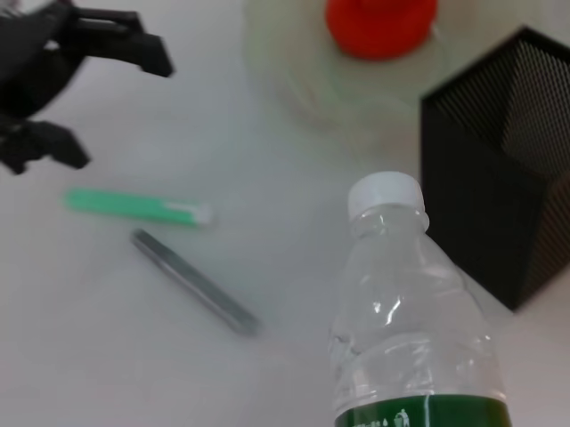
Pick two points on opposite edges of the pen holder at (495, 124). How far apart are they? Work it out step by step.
True span ≈ 13.1 cm
Edges: (495, 50), (495, 296)
Span in pixels = 296 − 50 = 246 px
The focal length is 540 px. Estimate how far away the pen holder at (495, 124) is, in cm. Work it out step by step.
Distance = focal length × true span / span in pixels = 540 × 13.1 / 246 = 28.8 cm
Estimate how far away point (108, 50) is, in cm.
31.8
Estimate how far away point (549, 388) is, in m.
0.271
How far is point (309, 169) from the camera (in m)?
0.381
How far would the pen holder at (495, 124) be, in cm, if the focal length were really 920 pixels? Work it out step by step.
Distance = focal length × true span / span in pixels = 920 × 13.1 / 246 = 49.0 cm
